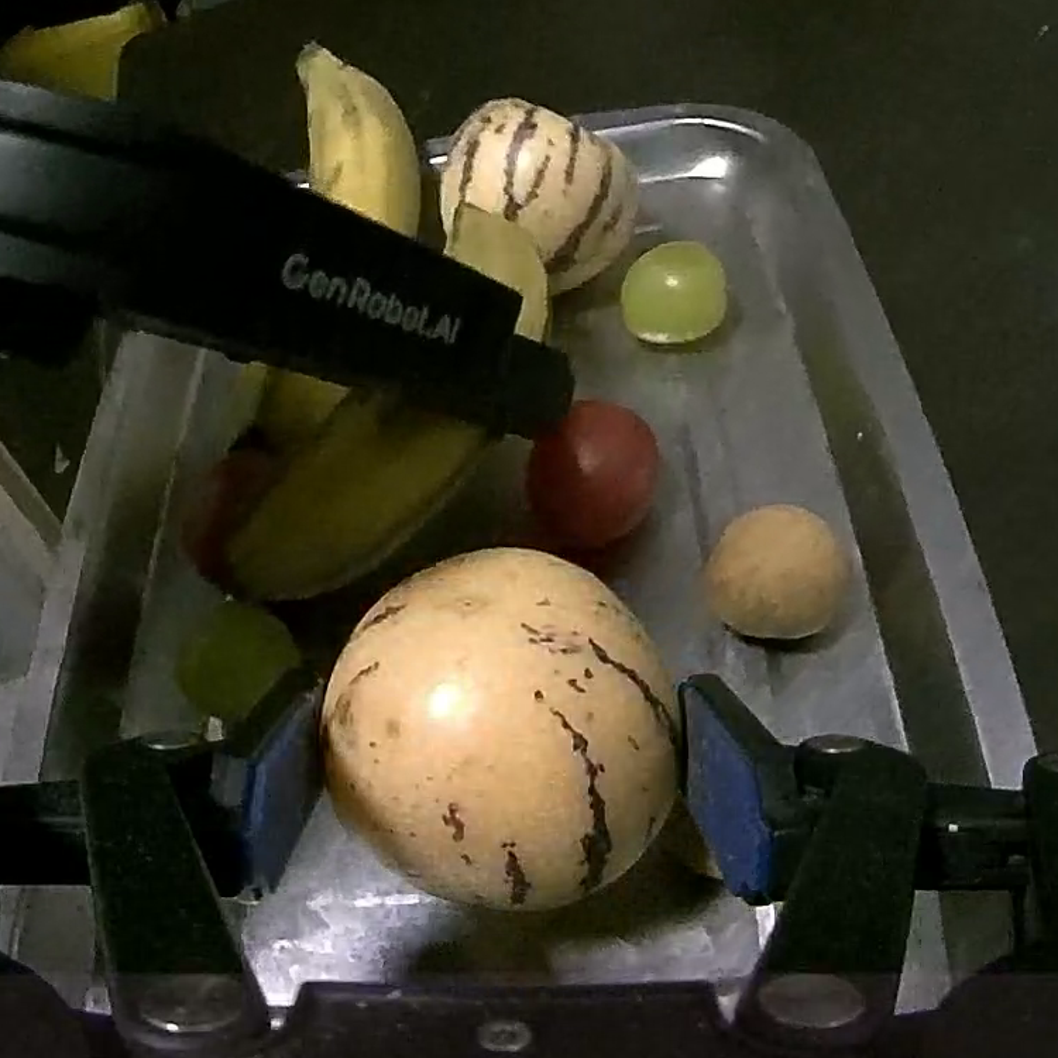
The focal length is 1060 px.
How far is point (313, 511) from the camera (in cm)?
20.8
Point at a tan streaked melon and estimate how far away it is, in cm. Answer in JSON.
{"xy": [500, 727], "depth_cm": 12.0}
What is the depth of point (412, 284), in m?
0.14
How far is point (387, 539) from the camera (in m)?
0.21
